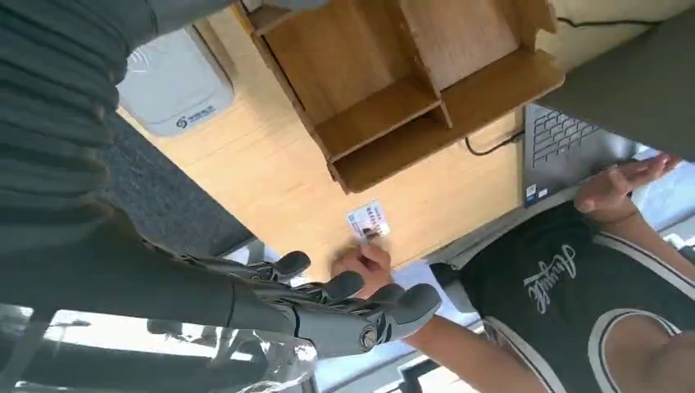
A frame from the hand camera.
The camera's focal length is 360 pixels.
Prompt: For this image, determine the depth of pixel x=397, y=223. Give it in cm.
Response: Pixel x=397, y=223 sits about 55.7cm away.

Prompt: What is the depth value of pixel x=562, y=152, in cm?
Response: Approximately 54.4cm.

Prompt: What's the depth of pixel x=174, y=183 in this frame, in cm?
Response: I'd estimate 125.2cm.

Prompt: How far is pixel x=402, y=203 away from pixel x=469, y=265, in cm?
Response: Roughly 46.9cm.

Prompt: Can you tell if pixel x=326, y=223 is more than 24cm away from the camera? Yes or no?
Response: yes

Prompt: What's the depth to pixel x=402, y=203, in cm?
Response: 52.8cm from the camera.

